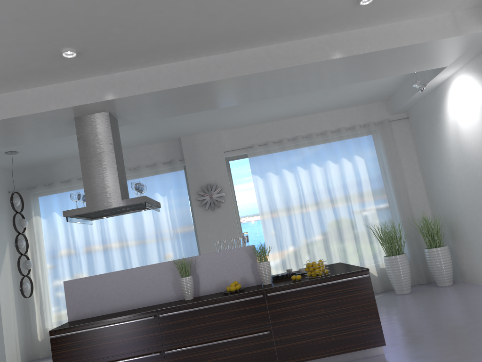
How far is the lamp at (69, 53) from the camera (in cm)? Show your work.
Opposite edges: (62, 53), (76, 53)
Actual size: about 14.2 cm
Size in pixels = 76 - 62 = 14 px
Focal length: about 420 px
Distance from the camera = focal length * actual size / size in pixels = 420 * 14.2 / 14 = 426.0 cm
